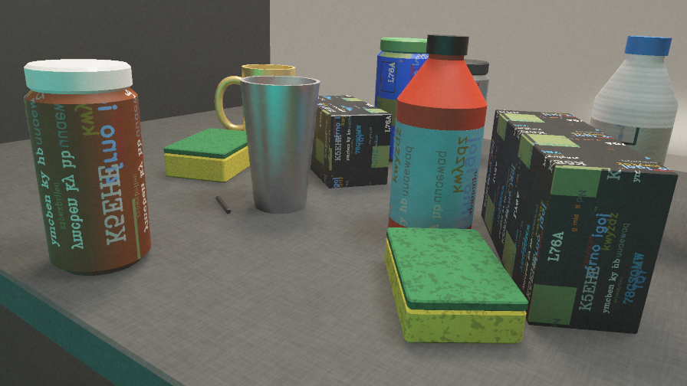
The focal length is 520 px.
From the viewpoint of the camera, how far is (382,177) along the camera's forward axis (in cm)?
54.4

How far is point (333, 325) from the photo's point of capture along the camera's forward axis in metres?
0.297

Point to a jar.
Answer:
[88,163]

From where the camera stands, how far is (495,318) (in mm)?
278

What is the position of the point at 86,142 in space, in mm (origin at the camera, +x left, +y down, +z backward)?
(152, -30, -307)

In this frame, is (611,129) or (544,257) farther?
(611,129)

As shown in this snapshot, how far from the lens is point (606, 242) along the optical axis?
28.3 cm

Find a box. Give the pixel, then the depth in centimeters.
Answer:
[350, 142], 52.0 centimeters

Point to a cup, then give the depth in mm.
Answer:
[280,139], 429 mm

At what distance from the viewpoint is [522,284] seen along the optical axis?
32.1 centimetres

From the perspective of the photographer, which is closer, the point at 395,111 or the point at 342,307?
the point at 342,307

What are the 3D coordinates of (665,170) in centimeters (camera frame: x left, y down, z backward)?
(-16.9, -1.2, -27.3)

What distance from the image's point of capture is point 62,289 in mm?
322

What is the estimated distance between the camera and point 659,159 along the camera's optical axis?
1.323ft

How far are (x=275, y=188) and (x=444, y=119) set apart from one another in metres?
0.160

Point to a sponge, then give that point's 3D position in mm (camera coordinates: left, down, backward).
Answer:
[451, 288], at (-60, 53, -287)

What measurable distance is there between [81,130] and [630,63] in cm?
39.2

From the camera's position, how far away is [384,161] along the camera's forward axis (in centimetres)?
53.9

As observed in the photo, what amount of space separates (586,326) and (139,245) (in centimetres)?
28.6

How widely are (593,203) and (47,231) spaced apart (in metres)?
0.328
